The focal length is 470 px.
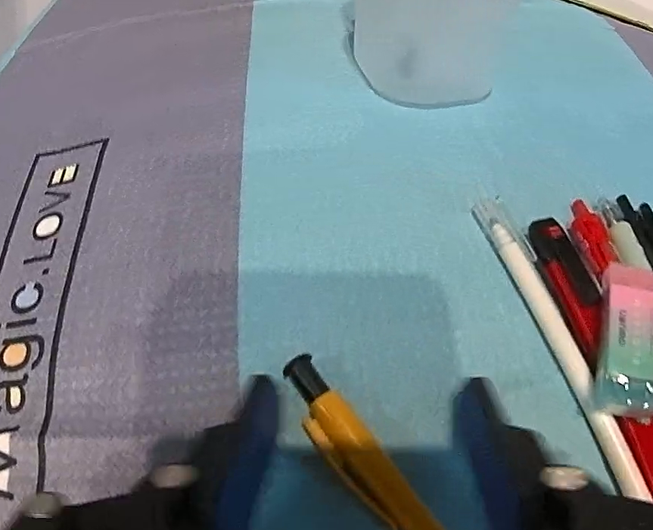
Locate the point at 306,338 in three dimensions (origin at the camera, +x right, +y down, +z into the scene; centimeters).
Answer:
(-0.6, 2.2, 13.6)

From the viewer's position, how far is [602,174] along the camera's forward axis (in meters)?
0.177

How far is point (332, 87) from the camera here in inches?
8.00

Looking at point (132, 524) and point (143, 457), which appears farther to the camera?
point (143, 457)

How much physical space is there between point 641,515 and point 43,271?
188 millimetres

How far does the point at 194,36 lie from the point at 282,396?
0.205 meters

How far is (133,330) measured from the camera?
13.7cm

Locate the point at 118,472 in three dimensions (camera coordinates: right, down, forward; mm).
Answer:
(-60, 58, 112)

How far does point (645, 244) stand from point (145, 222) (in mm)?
186

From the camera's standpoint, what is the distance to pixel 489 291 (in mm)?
145

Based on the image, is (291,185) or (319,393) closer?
(319,393)

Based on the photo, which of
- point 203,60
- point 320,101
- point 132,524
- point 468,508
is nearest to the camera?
point 132,524

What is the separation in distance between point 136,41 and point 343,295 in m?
0.203

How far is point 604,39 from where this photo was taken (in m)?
0.250

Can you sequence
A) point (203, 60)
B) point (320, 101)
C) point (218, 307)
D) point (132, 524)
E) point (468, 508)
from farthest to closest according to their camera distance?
point (203, 60) → point (320, 101) → point (218, 307) → point (468, 508) → point (132, 524)

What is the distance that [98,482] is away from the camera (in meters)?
0.110

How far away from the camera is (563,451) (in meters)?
0.114

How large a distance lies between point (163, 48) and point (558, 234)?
218 millimetres

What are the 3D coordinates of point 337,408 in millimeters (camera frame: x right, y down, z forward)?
(2, 38, 119)

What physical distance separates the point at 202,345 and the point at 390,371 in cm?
5.6

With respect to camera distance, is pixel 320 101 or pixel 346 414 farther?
pixel 320 101

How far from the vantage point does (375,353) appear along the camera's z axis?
0.439ft

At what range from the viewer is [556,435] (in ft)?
0.384
